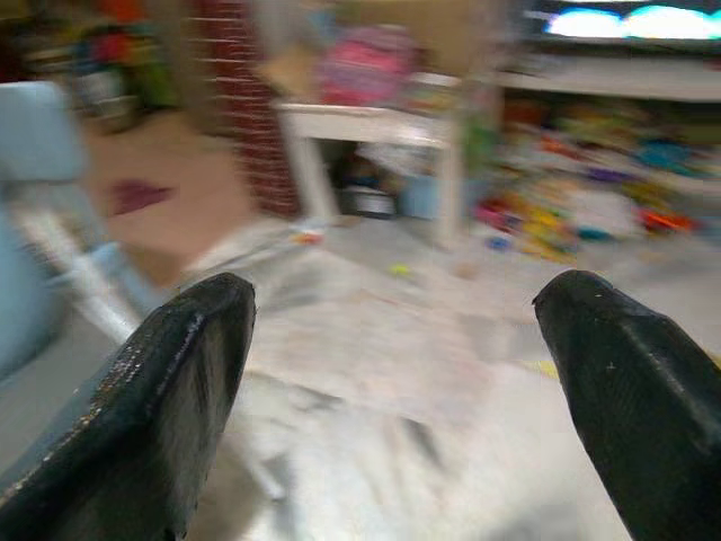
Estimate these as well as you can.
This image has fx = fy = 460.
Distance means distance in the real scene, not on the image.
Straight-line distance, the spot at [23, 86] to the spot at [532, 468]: 119 cm.
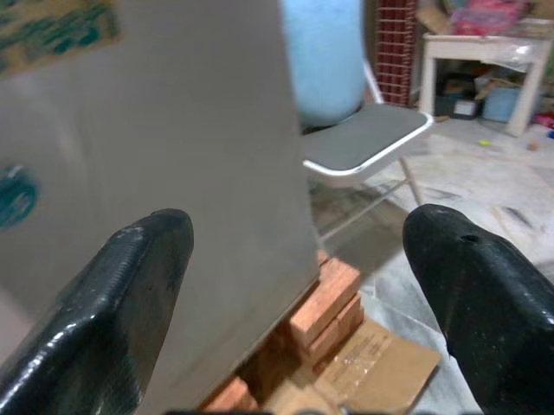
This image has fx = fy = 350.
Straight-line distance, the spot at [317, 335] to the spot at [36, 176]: 64 cm.
